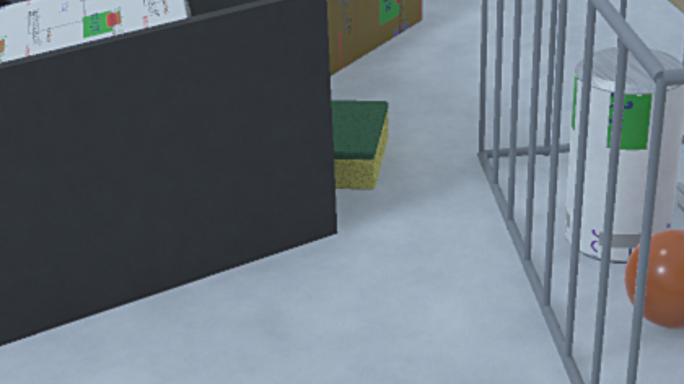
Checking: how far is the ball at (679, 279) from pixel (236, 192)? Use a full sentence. Taking depth into account, the ball at (679, 279) and pixel (236, 192) are 27.0 cm apart.
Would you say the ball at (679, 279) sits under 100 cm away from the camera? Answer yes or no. Yes
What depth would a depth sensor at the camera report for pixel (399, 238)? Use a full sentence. Measured from the camera, pixel (399, 238) is 80.4 cm away.
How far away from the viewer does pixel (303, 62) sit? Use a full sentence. Pixel (303, 62) is at a depth of 74.4 cm.
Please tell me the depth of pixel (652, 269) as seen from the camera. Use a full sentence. The camera sees pixel (652, 269) at a depth of 67.6 cm.
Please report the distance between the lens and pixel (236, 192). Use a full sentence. The camera sees pixel (236, 192) at a depth of 75.6 cm.
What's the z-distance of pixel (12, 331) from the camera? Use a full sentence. The camera sees pixel (12, 331) at a depth of 71.0 cm.
